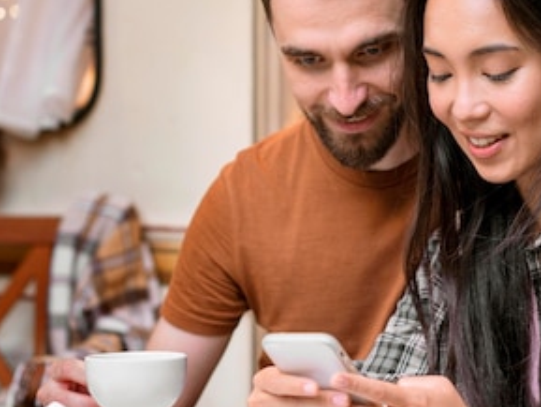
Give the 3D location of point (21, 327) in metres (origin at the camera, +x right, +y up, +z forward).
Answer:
(-0.74, -0.37, 4.13)

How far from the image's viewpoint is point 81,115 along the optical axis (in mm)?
4020

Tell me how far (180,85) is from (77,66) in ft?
0.99

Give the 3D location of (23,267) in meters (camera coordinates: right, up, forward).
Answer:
(-0.68, -0.17, 3.82)

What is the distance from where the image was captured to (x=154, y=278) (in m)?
3.82

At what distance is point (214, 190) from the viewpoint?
2521 mm

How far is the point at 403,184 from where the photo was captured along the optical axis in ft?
7.91

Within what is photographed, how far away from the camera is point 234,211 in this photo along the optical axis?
248 cm

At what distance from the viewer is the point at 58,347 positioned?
3708 millimetres

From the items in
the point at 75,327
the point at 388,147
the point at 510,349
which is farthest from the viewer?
the point at 75,327

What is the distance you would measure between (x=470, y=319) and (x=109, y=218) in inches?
81.7

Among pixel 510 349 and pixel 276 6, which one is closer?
pixel 510 349

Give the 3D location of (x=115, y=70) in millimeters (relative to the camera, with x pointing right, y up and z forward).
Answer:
(-448, 384, 3999)

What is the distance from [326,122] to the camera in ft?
7.74

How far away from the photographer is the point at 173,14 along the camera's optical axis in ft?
12.9

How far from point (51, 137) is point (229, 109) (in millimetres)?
565

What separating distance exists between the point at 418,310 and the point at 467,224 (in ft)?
0.48

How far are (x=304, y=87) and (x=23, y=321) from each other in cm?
201

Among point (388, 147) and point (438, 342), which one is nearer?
point (438, 342)

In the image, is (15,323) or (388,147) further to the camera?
(15,323)

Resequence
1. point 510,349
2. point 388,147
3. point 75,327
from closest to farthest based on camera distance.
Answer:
point 510,349 → point 388,147 → point 75,327

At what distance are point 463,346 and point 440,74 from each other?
37cm

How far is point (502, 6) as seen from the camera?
5.72 ft
